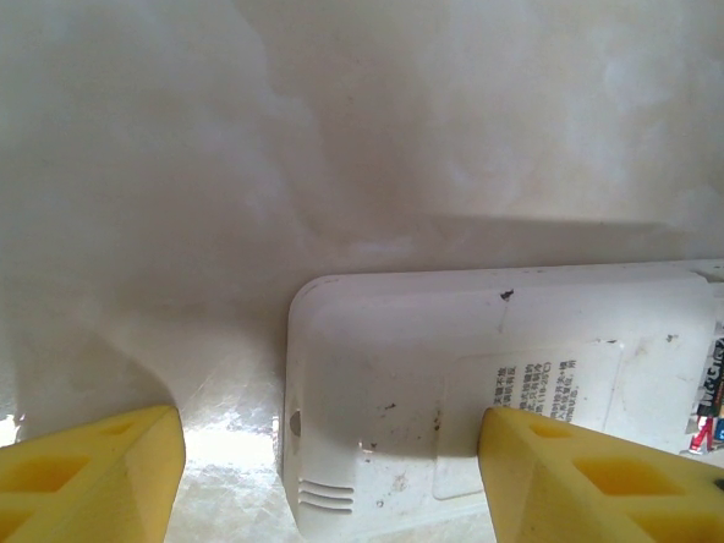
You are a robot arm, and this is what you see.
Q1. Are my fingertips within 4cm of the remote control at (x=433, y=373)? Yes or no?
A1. yes

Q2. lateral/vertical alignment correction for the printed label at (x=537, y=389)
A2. right 4.1cm, up 0.6cm

